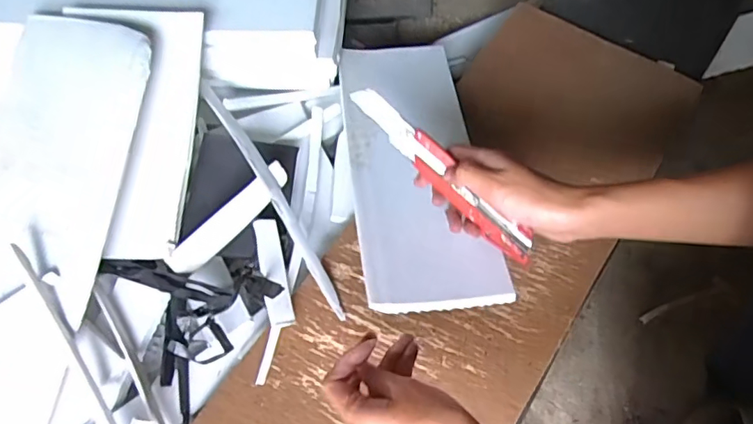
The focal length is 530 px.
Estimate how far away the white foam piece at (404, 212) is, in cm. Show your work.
Edge pixels: (404, 48), (444, 310)
True size parallel to the image plane: about 24.6 cm
Apparent size = sqrt((444 - 404)^2 + (310 - 48)^2) = 265 px
Depth = focal length * true size / apparent size = 530 * 24.6 / 265 = 49.2 cm
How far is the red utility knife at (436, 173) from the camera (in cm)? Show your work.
Edge pixels: (358, 90), (528, 258)
True size parallel to the image plane: about 19.0 cm
Apparent size = sqrt((528 - 358)^2 + (258 - 90)^2) = 239 px
Depth = focal length * true size / apparent size = 530 * 19.0 / 239 = 42.1 cm
